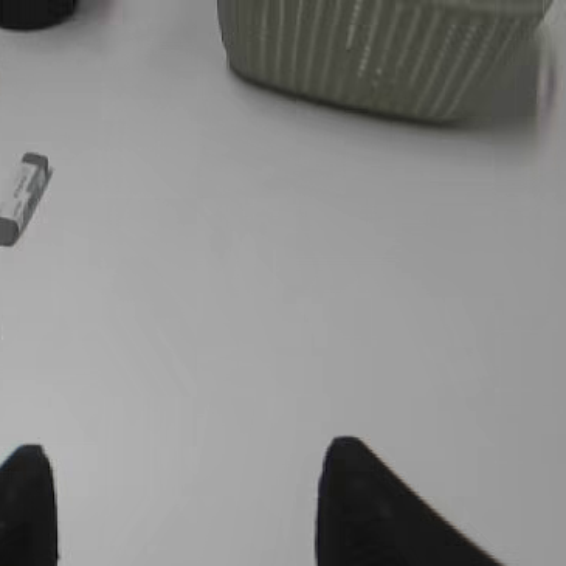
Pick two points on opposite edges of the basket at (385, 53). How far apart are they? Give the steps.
Actual size ≈ 16.6 cm
Opposite edges: (228, 62), (507, 62)
Size in pixels = 507 − 228 = 279 px
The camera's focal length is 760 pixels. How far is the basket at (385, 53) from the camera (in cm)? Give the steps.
Depth = focal length × actual size / size in pixels = 760 × 16.6 / 279 = 45.2 cm
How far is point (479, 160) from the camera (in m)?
0.469
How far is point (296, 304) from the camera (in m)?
0.402
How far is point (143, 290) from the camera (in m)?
0.402
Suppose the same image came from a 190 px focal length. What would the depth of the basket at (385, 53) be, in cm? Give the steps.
Depth = focal length × actual size / size in pixels = 190 × 16.6 / 279 = 11.3 cm
